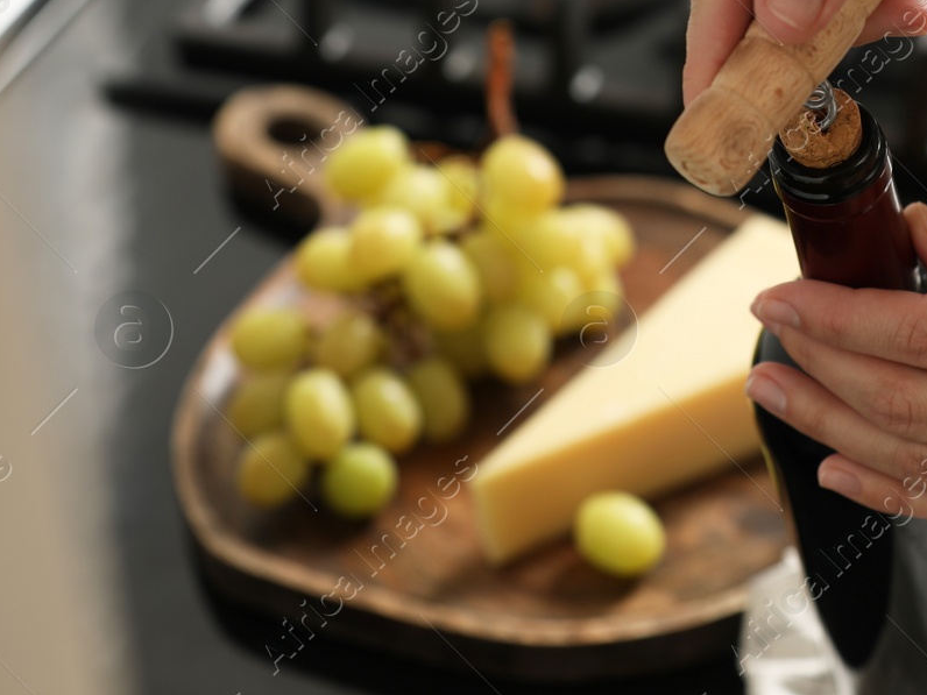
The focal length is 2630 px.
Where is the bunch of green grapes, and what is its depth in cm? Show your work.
Location: (414, 314)
Edge pixels: (239, 479), (559, 177)
Apparent size = √((559 - 239)² + (479 - 177)²) = 440 px
Real size ≈ 17.3 cm
Depth = focal length × real size / apparent size = 2630 × 17.3 / 440 = 103.4 cm
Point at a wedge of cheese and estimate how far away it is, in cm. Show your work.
Location: (642, 404)
Edge pixels: (485, 553), (794, 259)
Apparent size = √((794 - 485)² + (553 - 259)²) = 427 px
Real size ≈ 16.6 cm
Depth = focal length × real size / apparent size = 2630 × 16.6 / 427 = 102.2 cm
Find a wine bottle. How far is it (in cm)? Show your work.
Location: (867, 259)
Edge pixels: (839, 91), (844, 661)
Apparent size = √((844 - 839)² + (661 - 91)²) = 570 px
Real size ≈ 17.0 cm
Depth = focal length × real size / apparent size = 2630 × 17.0 / 570 = 78.4 cm
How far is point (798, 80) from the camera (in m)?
0.736
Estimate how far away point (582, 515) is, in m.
0.994
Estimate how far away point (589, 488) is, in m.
1.009
